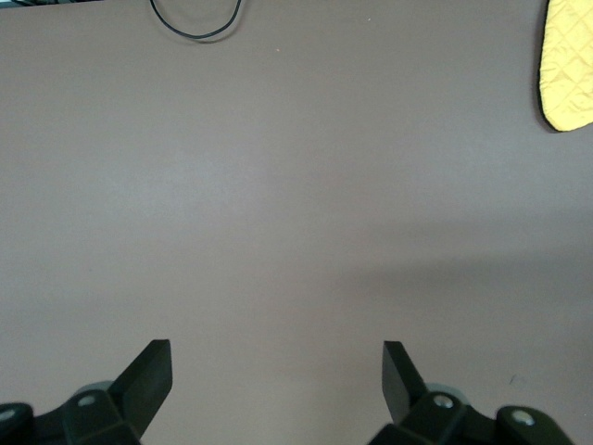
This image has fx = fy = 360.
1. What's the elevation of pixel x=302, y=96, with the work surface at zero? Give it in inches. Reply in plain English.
Its height is 0.0 in.
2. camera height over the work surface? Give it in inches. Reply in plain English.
The camera is at 23.6 in.
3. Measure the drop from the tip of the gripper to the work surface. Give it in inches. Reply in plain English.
The tips are 17.3 in up.
